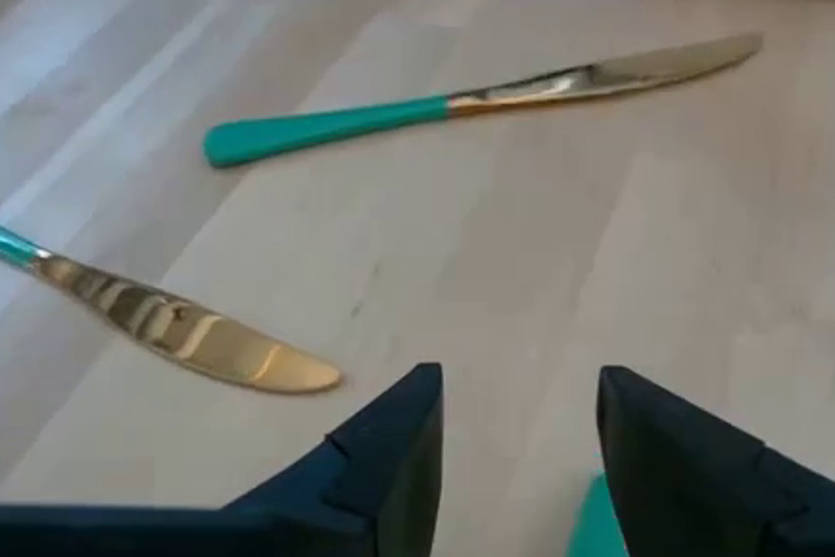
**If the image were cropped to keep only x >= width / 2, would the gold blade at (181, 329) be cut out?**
yes

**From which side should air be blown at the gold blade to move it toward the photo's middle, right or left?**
left

